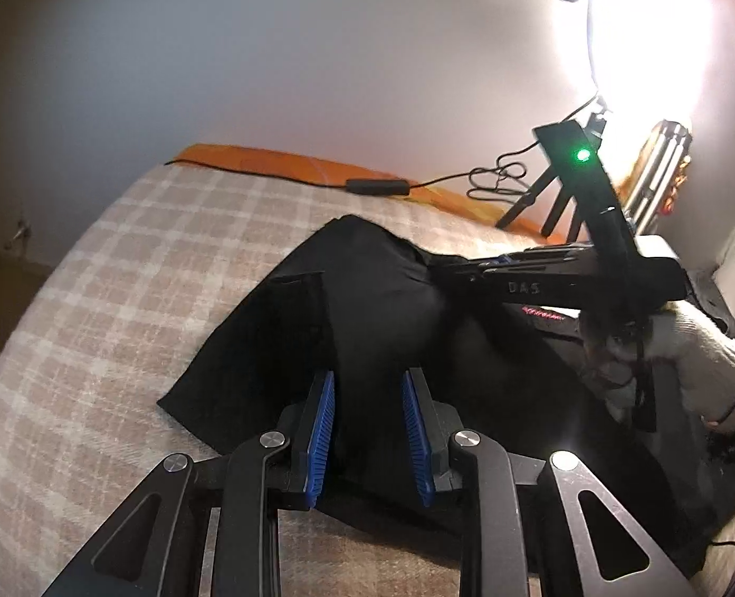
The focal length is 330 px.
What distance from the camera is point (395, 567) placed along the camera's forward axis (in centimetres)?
11.2

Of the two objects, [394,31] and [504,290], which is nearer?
[504,290]

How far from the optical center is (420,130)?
0.39 metres

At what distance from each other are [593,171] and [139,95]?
529mm

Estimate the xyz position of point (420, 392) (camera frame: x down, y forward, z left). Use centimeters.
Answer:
(3.1, 10.4, -1.7)

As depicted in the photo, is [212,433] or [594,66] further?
[594,66]

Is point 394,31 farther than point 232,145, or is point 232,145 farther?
point 232,145

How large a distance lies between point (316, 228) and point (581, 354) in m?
0.24

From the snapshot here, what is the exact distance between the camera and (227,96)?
0.34 metres

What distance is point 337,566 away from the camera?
0.11 m

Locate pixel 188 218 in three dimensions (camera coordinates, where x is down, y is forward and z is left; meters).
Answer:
(-0.068, 0.246, 0.155)

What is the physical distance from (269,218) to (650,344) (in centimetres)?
31.0

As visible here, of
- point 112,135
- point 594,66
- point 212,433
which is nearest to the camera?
point 212,433

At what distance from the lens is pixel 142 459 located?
11.2cm

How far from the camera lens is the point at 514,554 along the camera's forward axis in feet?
0.14

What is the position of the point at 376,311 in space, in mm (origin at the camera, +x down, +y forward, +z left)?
(9, 215, -6)

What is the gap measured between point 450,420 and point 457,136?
0.40 metres

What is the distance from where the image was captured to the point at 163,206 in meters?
0.25

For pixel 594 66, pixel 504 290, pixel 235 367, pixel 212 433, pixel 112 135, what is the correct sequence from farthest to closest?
pixel 112 135
pixel 594 66
pixel 504 290
pixel 235 367
pixel 212 433

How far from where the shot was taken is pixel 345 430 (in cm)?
15.6

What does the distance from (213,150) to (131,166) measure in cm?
17.5

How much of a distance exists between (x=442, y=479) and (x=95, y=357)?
0.19 m

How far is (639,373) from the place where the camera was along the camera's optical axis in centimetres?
15.0
